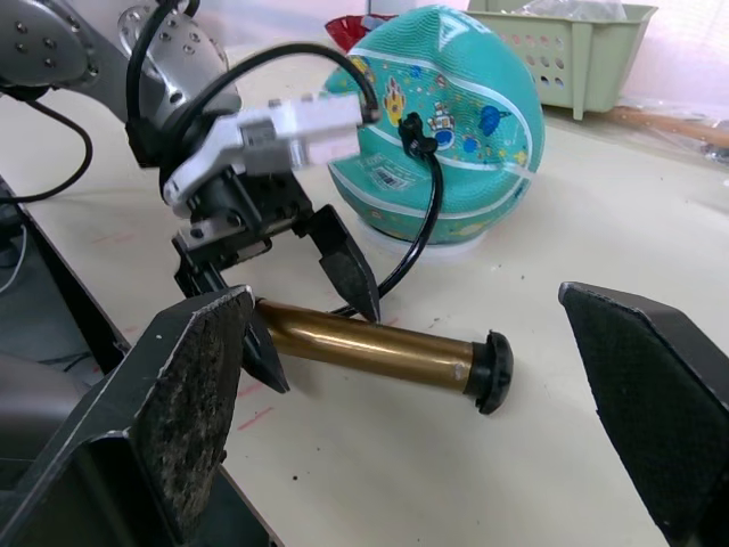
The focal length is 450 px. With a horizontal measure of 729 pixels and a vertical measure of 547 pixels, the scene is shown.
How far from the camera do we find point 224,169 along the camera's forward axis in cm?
20.8

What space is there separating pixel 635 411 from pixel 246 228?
0.19m

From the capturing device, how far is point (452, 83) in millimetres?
308

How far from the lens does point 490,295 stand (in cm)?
32.7

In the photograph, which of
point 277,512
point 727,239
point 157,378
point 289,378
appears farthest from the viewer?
point 727,239

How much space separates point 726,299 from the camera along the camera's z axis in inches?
12.61

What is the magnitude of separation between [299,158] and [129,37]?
0.11 metres

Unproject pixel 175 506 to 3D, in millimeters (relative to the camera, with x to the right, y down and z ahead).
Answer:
(-27, 34, 64)

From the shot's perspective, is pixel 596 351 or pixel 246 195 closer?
pixel 596 351

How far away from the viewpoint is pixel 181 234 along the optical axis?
0.22 metres

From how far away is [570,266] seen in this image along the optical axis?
1.160ft

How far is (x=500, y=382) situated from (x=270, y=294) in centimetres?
17.1

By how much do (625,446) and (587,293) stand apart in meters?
0.03

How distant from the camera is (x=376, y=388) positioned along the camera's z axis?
0.26 m

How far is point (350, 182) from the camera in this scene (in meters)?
0.32

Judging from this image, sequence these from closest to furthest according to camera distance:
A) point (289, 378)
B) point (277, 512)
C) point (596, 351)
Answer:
point (596, 351) → point (277, 512) → point (289, 378)

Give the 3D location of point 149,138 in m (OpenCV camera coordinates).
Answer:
(-0.107, -0.066, 0.221)

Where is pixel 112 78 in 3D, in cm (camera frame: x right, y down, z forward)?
(-13.0, -9.9, 22.7)

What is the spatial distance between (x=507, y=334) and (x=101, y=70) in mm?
281

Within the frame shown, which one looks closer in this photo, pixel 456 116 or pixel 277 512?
pixel 277 512

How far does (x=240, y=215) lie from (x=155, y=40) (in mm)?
97

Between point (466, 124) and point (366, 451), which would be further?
point (466, 124)

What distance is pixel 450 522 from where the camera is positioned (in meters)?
0.20
